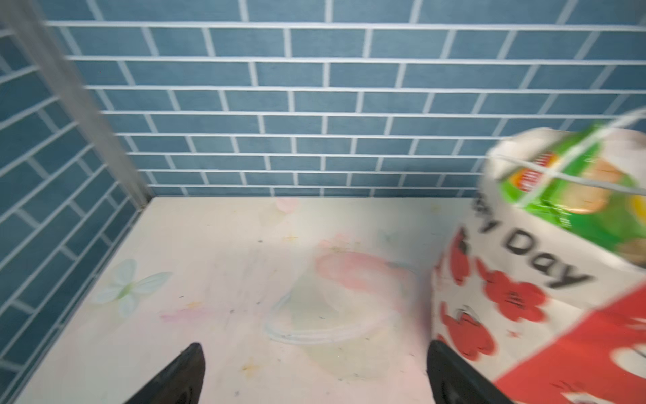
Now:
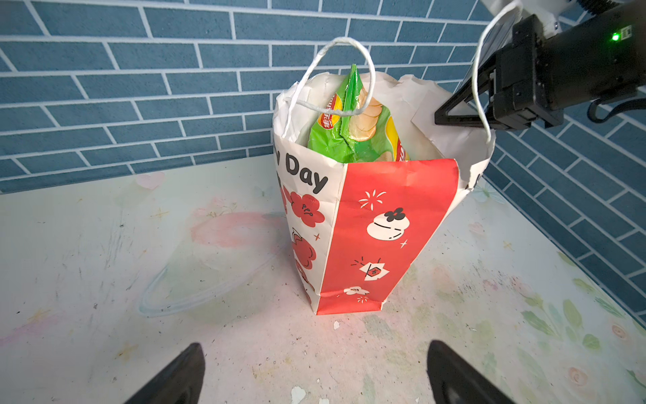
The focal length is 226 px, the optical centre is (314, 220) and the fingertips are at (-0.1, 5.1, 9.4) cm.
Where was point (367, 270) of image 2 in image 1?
[576, 399]
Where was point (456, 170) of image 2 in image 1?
out of view
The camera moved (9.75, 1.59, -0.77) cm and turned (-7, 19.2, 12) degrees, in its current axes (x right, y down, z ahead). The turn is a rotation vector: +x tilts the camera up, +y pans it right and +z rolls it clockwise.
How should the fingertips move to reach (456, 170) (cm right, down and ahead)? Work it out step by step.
Match in image 1: out of view, so can't triangulate
Estimated depth ≈ 17.1 cm
Right of the camera ≈ 10.8 cm
Down from the camera ≈ -3.6 cm
From the fingertips = (right, down, depth) - fingertips = (10.8, -3.6, 17.1) - (-0.1, 5.1, 9.4) = (10.9, -8.7, 7.7) cm
Between the fingers? no
